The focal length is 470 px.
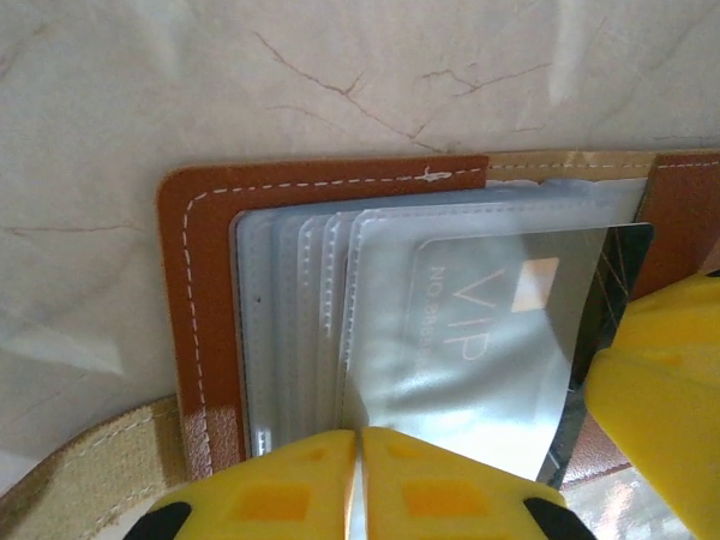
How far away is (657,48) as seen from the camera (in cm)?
9.7

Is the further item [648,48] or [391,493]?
[648,48]

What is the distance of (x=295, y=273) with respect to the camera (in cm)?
7.4

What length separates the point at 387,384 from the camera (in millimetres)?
88

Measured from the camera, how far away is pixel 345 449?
0.258 ft

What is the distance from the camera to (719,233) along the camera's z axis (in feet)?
0.41

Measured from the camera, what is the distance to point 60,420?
7.7 centimetres

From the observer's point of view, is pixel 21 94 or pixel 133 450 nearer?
pixel 21 94

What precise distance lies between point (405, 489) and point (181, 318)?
0.140ft

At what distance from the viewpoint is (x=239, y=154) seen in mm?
71

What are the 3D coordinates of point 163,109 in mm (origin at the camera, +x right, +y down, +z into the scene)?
(-27, -22, 65)

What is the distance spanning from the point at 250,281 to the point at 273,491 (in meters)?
0.03

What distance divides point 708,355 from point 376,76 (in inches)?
3.25

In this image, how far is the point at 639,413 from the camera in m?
0.10

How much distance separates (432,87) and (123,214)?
0.176 ft

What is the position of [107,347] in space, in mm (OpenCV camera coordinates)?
(-41, 13, 76)

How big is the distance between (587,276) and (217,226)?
0.07 meters

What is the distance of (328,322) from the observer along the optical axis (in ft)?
0.26

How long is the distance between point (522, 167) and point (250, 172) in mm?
53

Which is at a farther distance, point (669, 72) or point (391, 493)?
point (669, 72)

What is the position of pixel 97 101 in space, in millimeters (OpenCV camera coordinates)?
(-35, -22, 61)
